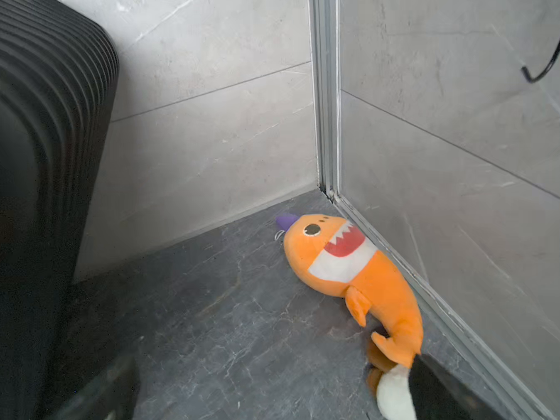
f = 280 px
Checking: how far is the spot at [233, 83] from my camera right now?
approx. 45 centimetres
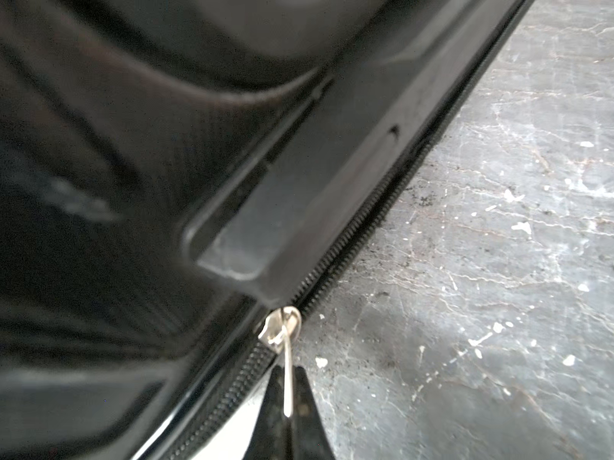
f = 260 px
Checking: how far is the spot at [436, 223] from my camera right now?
approx. 20 centimetres
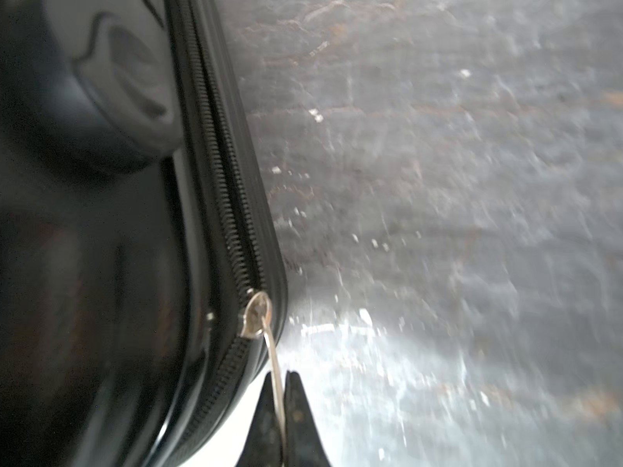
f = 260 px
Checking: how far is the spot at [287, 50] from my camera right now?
approx. 23 centimetres
